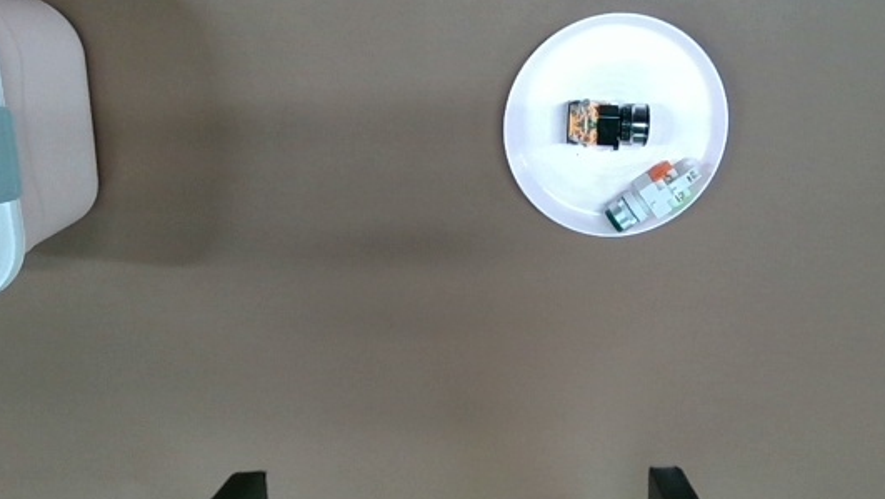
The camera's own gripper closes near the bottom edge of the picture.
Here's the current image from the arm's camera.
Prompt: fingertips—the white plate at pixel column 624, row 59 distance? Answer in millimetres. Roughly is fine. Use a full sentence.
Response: From the end effector fingertips to the white plate at pixel column 624, row 59 it is 433 mm.

